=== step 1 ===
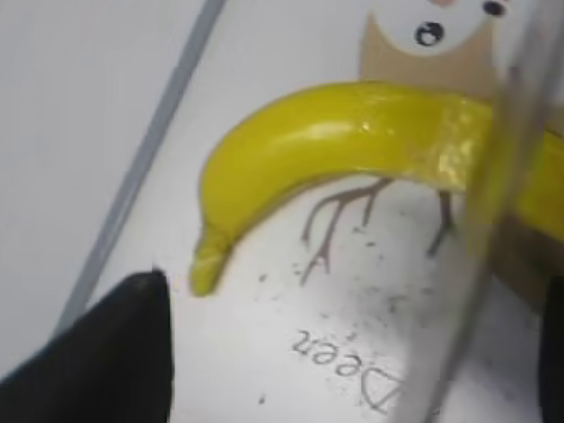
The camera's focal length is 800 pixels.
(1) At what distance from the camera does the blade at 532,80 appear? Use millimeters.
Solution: roughly 296mm
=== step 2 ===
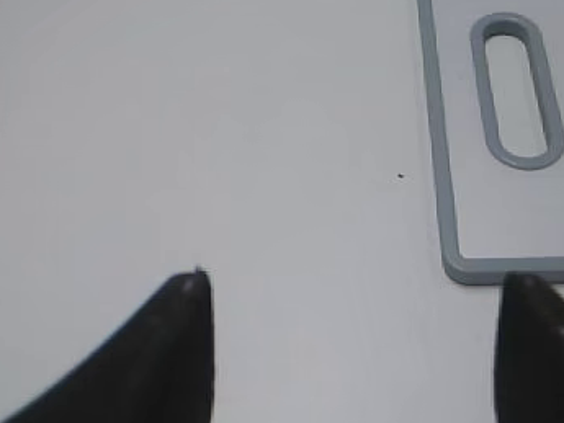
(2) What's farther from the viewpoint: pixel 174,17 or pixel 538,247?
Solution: pixel 174,17
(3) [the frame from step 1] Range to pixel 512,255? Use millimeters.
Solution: roughly 292mm
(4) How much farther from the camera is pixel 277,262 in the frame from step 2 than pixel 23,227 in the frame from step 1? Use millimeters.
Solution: 54mm
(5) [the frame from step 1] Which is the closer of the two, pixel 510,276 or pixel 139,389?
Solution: pixel 139,389
